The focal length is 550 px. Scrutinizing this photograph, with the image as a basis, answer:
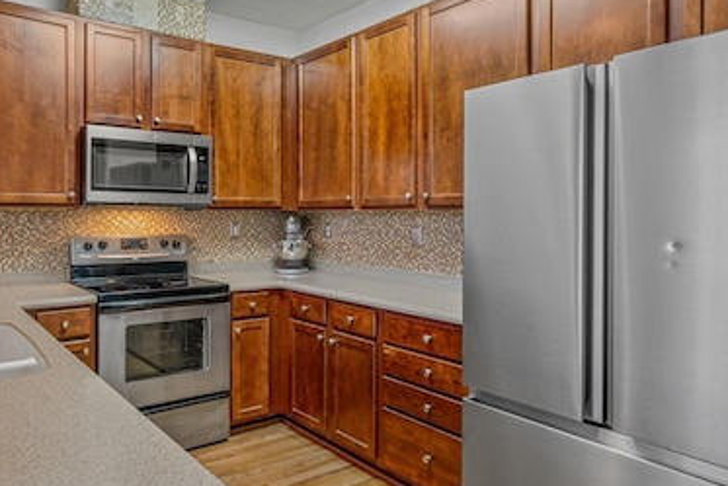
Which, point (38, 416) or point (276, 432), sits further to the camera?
point (276, 432)

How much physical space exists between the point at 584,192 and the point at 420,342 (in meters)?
1.04

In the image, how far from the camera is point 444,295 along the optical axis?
2.92 meters

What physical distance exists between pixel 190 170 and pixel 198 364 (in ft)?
3.59

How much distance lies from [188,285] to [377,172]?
121 centimetres

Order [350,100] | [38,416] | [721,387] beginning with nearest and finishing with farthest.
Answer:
[38,416], [721,387], [350,100]

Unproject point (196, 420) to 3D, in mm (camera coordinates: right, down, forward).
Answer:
(-926, 972, 2883)

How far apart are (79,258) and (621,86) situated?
2.68 meters

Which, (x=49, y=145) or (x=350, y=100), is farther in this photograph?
(x=350, y=100)

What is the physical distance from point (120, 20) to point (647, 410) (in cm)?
298

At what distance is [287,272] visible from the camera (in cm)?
374

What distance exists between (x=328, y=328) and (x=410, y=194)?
84cm

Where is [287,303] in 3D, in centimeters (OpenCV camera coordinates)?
(-47, 36, 326)

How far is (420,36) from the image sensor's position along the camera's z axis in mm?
2821

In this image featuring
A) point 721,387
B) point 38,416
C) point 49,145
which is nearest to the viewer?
point 38,416

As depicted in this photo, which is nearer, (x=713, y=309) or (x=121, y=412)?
(x=121, y=412)

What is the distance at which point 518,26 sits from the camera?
2.46 metres

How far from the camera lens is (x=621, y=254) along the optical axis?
1658 millimetres

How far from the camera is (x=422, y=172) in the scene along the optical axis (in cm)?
281

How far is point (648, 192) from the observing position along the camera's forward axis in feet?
5.30

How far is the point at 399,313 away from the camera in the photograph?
2.60m

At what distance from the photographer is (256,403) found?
10.5 feet

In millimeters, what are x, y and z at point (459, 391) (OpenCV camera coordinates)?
(366, 605, 2359)
